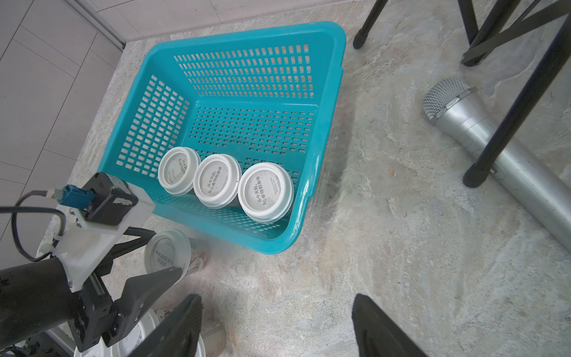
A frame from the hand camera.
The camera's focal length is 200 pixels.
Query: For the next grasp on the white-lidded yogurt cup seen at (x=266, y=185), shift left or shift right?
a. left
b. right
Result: a
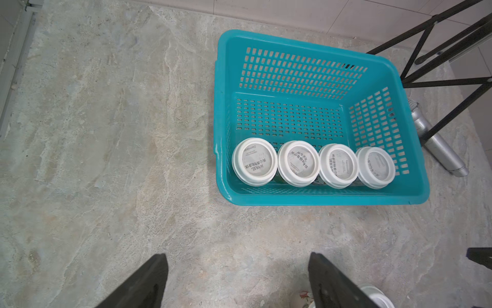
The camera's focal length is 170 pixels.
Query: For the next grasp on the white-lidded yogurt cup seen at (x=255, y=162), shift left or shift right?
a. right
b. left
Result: a
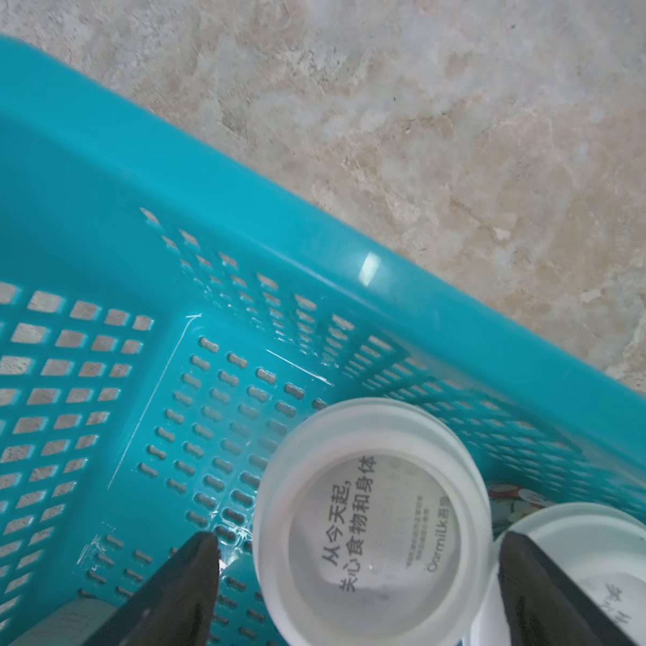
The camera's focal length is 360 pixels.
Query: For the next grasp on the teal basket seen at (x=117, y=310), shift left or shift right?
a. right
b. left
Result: b
